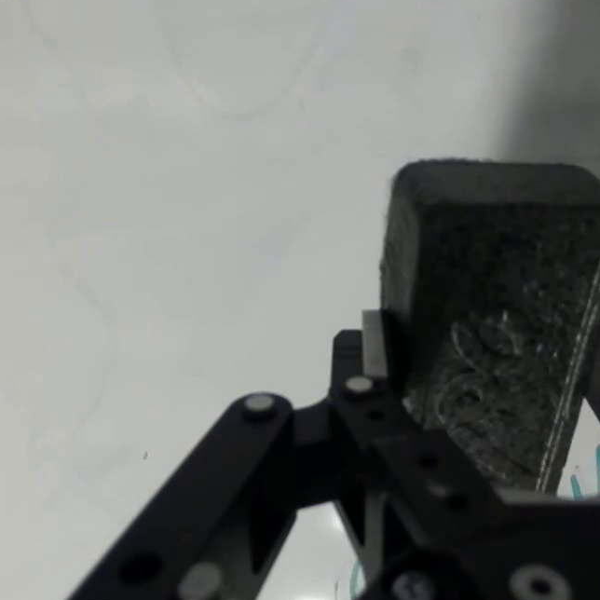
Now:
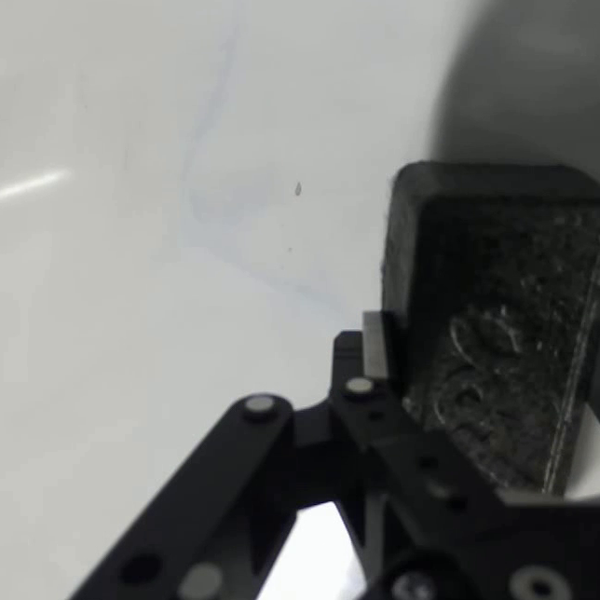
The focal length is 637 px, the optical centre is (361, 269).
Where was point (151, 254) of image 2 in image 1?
[45, 495]
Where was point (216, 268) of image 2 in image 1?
[90, 503]
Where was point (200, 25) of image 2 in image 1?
[95, 352]
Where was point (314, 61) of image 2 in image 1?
[161, 372]
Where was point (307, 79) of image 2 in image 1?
[157, 382]
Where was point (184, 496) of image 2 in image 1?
on the gripper
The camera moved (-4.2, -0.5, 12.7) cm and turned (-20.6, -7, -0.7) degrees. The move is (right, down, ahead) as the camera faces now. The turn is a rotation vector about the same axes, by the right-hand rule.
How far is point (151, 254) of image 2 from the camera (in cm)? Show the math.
Same point in image 1: (45, 495)
Lens distortion: small
Without the rotation = (45, 495) rotated by (20.6, 7, 0.7) degrees = (150, 249)
Disparity in y = 249 - 254 = -5 px, too small to triangulate
Depth by eye ≈ 19.8 cm
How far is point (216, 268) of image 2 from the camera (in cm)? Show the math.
Same point in image 1: (90, 503)
Lens distortion: small
Without the rotation = (90, 503) rotated by (20.6, 7, 0.7) degrees = (190, 257)
Disparity in x = 190 - 216 = -26 px
Pixels from centre = 190 - 361 = -171 px
Depth = (focal length · move right - pixels from centre · move ahead) / disparity = (637 · (-4.2) - (-171) · 12.7) / (-26) = (-2675.4 - (-2171.7)) / (-26) = -503.7 / (-26) = 19.4 cm
